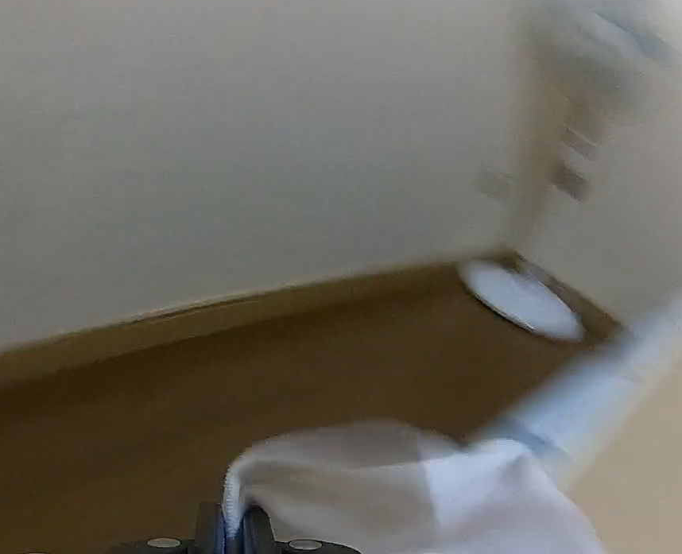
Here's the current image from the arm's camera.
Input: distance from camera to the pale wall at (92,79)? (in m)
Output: 0.903m.
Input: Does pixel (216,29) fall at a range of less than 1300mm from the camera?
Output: Yes.
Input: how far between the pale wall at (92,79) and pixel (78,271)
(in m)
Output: 0.367m.
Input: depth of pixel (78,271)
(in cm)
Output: 105.0cm.
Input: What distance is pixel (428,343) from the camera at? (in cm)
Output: 163.1cm.
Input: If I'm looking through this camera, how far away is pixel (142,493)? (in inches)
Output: 36.9in.
